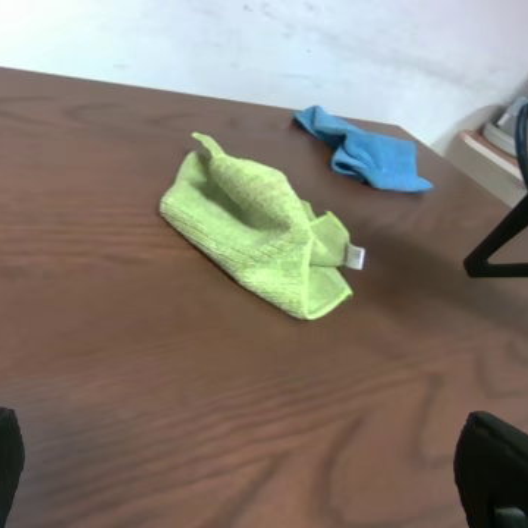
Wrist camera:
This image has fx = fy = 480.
Can you tell how far the small white tag is from the camera?
a: 20.5 cm
b: 30.4 cm
c: 45.2 cm
Answer:
c
How wide do my fingers need to spread to hold the cloth located at (232, 206)?
a: 17.5 cm
b: 9.1 cm
Answer:
b
What's the range from the camera to the cloth located at (232, 206)?
a: 86.7 cm
b: 23.7 cm
c: 45.3 cm
Answer:
c
